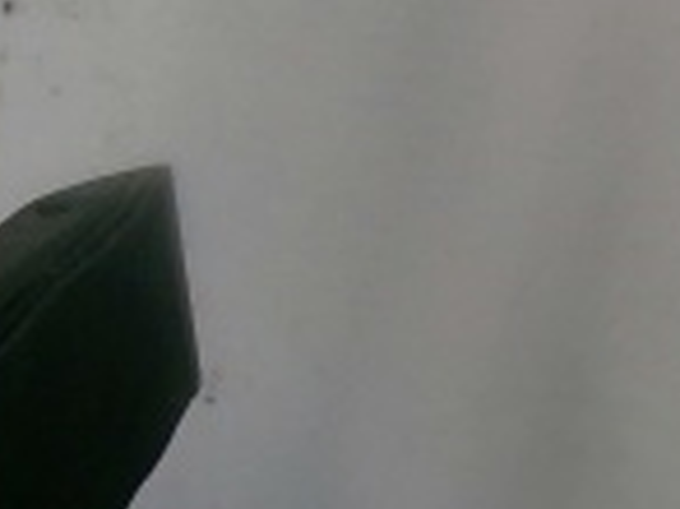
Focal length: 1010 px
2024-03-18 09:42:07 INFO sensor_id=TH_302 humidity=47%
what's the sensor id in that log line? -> the sensor id is TH_302.
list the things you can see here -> a dark gripper finger, a pale grey-white surface and a few small dark marks.
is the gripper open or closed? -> can't tell for sure, since only one dark finger is in view.
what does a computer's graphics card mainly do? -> renders images for the display
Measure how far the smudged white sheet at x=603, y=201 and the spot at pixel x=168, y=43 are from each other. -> distance from the smudged white sheet at x=603, y=201 to the spot at pixel x=168, y=43 is roughly 11.8 centimetres
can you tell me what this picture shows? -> it's a blurry close-up of a plain greyish-white surface with a few dark specks, and a dark, angular gripper finger poking in from the left.
